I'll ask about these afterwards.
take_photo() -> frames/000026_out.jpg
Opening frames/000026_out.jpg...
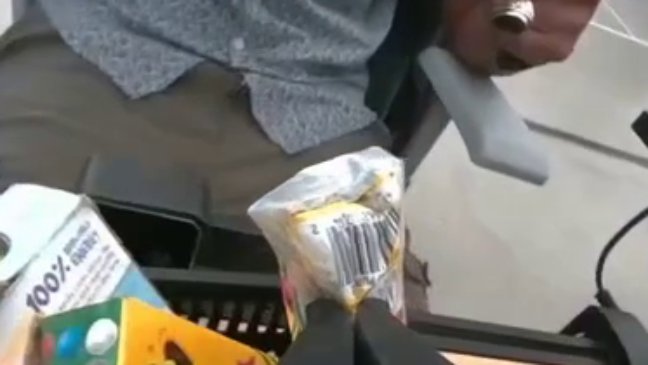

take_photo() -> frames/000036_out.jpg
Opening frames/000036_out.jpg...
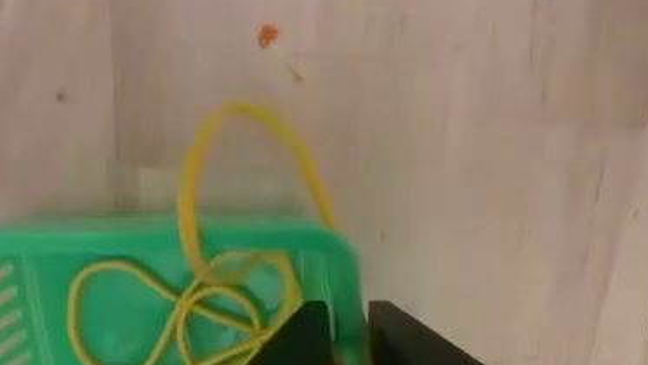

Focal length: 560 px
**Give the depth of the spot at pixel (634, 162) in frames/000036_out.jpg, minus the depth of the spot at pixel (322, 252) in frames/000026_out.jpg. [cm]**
4.4 cm

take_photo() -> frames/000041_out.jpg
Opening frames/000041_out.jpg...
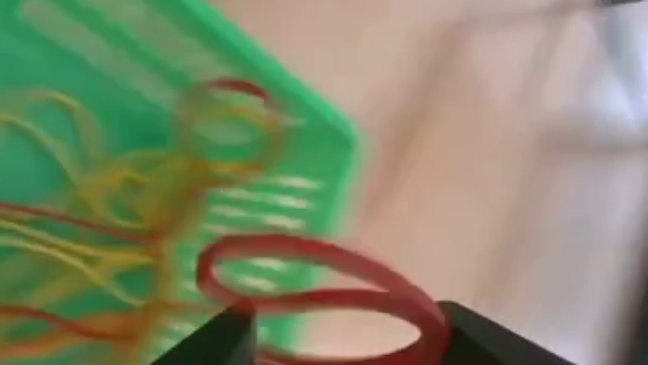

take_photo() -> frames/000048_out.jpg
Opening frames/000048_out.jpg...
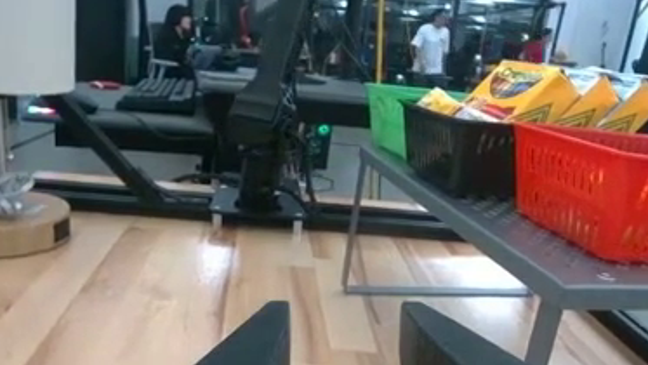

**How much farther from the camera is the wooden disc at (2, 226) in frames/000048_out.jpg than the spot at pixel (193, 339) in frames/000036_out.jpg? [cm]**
39.9 cm

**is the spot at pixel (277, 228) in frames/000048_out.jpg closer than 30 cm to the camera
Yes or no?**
no

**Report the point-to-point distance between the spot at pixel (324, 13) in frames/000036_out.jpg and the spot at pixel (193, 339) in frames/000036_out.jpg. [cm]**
about 9.9 cm

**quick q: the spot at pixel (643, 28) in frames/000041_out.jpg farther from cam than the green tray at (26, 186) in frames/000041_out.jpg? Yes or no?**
yes

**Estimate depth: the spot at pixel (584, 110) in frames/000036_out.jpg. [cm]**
about 14.6 cm

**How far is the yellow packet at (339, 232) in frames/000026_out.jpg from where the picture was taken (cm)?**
about 10.7 cm

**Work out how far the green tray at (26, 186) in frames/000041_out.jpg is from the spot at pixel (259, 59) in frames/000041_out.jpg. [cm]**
about 7.7 cm

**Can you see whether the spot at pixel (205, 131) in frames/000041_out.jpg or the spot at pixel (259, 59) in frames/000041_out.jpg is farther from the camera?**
the spot at pixel (205, 131) in frames/000041_out.jpg

